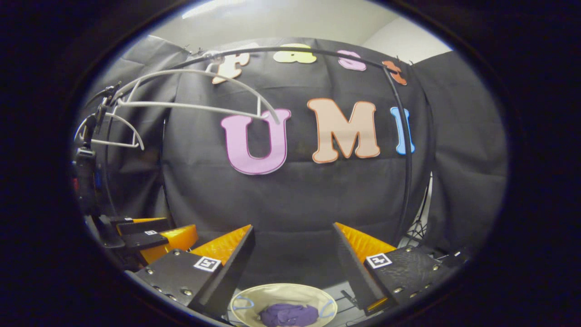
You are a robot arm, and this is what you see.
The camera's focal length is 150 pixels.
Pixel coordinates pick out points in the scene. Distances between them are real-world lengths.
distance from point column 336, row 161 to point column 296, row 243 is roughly 44.5 cm
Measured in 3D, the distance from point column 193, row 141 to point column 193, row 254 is 61.8 cm.
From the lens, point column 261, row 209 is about 56.8 cm away.
